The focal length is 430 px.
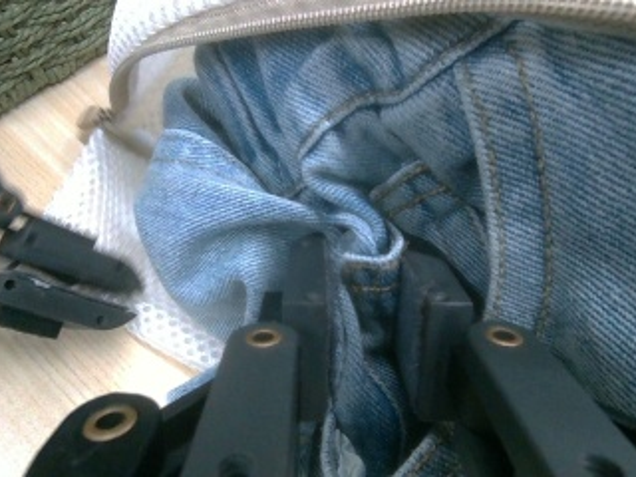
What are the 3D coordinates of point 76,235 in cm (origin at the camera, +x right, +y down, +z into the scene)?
(-7.4, -0.1, 13.2)

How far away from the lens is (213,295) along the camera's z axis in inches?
3.73

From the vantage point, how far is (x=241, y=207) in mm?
89

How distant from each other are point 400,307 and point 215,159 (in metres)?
0.050

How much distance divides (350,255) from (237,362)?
35 millimetres

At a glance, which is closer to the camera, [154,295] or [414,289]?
[414,289]

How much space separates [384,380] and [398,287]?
19mm

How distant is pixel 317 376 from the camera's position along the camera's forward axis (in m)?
0.071

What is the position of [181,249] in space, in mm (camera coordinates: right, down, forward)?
(-29, 2, 93)

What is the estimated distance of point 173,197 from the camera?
93 mm

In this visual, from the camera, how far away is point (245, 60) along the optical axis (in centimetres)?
9.3

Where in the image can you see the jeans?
(454, 150)

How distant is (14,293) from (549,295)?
129 millimetres

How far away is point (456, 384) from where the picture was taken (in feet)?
0.231

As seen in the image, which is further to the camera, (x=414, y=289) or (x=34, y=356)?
(x=34, y=356)

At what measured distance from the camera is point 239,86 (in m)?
0.097

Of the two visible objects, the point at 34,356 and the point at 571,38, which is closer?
the point at 571,38

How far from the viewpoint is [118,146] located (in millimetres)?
175
